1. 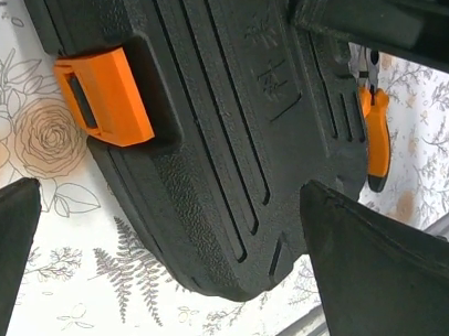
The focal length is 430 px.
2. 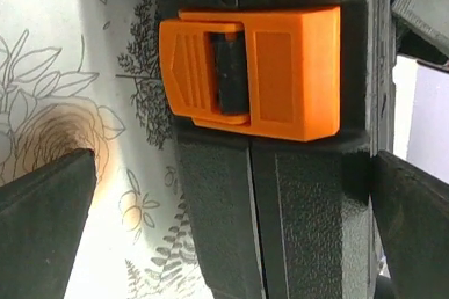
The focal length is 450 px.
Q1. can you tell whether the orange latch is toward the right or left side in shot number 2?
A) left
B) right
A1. B) right

